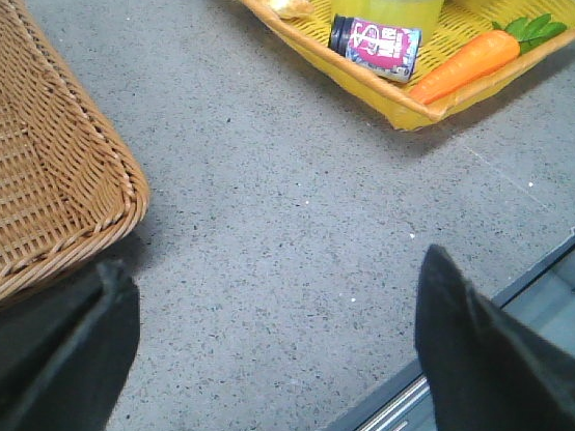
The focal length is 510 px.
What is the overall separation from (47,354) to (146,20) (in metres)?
0.514

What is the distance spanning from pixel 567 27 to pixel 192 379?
45.8cm

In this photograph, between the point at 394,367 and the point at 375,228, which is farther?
the point at 375,228

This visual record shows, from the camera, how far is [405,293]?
1.107 ft

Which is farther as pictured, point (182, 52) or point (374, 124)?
point (182, 52)

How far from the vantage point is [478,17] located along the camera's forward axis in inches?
21.83

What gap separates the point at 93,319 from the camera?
0.287 ft

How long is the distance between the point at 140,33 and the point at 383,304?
0.365 metres

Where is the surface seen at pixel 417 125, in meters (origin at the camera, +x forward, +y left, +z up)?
(0.401, -0.103, 0.071)

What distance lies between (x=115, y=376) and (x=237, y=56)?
0.436 meters

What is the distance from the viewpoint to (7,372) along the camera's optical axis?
6.8 centimetres

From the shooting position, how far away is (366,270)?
1.137 feet

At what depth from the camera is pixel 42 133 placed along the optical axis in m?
0.370

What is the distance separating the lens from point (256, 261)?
34.6cm

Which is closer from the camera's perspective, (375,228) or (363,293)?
(363,293)

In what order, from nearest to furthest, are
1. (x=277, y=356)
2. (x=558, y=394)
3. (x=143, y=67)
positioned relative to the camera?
(x=558, y=394), (x=277, y=356), (x=143, y=67)

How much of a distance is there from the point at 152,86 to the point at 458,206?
28.4 centimetres

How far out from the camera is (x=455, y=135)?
0.439 metres

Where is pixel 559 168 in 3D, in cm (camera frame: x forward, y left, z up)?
(42.1, -22.5, 3.9)

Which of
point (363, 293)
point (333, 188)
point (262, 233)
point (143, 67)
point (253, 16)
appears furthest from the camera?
point (253, 16)

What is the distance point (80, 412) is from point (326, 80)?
42.8 centimetres

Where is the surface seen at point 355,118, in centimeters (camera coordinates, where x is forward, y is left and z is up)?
(44.5, -6.0, 8.6)

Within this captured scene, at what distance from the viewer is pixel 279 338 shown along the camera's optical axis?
313 mm
